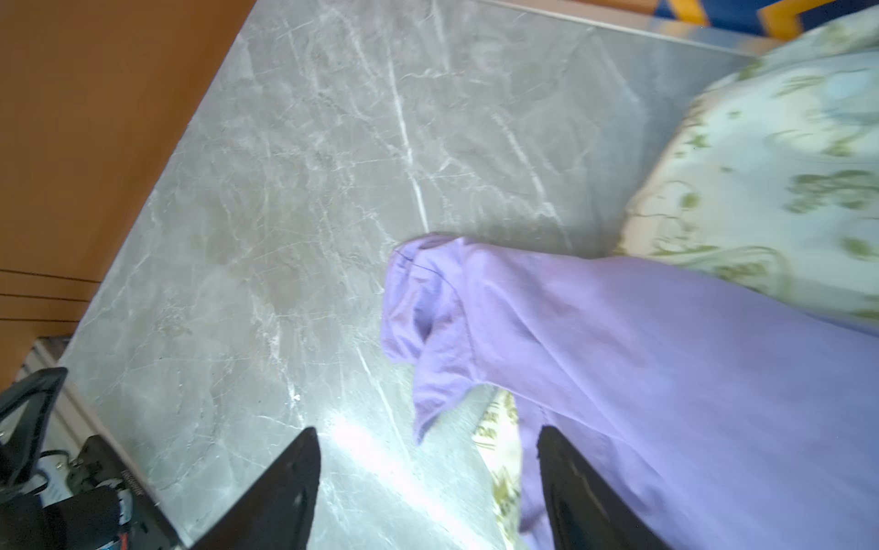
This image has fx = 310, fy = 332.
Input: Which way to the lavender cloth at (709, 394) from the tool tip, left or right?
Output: right
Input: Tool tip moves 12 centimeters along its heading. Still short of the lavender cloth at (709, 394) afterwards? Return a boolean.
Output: False
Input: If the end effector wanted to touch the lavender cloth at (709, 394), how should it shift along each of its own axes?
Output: 14.7 centimeters to the right, then 3.9 centimeters down, then 5.1 centimeters forward
